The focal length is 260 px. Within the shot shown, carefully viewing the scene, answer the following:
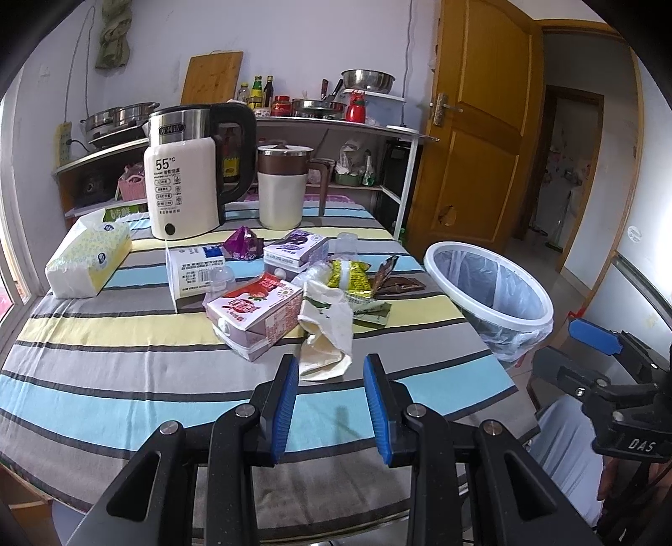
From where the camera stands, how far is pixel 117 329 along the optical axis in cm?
19.6

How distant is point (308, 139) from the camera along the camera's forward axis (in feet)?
4.092

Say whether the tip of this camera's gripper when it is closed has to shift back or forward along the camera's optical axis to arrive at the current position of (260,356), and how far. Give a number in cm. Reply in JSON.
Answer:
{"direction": "forward", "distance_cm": 7.5}

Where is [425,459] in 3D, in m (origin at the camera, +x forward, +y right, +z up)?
(0.055, 0.024, -0.044)

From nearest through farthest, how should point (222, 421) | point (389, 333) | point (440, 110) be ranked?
point (222, 421) < point (389, 333) < point (440, 110)

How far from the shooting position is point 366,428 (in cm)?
16.2

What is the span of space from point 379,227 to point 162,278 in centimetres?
38.4

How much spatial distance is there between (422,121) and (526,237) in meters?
2.163

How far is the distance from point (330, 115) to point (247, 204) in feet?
2.304

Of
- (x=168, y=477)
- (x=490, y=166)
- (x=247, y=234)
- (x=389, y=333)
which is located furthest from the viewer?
(x=490, y=166)

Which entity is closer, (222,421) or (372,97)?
(222,421)

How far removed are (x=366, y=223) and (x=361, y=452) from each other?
1.375 feet

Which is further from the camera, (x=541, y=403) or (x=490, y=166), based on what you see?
(x=490, y=166)

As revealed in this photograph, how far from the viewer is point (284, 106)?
41.26 inches

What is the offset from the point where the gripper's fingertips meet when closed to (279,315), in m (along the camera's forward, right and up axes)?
(0.078, -0.044, 0.017)

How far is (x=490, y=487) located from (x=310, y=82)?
5.118 feet

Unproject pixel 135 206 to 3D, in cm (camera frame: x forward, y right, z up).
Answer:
(87.6, -90.5, 40.1)

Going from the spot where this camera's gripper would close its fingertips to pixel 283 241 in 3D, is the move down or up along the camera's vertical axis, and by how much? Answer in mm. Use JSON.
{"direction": "up", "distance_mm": 99}

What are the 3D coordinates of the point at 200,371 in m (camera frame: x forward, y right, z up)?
(0.183, -0.107, -0.063)

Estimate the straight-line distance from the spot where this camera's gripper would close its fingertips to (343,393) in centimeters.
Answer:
6.9

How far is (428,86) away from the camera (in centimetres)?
111.4

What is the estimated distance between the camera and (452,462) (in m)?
0.052

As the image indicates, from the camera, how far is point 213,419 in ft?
0.498

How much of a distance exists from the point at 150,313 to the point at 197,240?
17.9 cm

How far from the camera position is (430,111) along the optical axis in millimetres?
970

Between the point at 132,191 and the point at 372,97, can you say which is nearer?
the point at 132,191

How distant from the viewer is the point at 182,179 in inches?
12.42
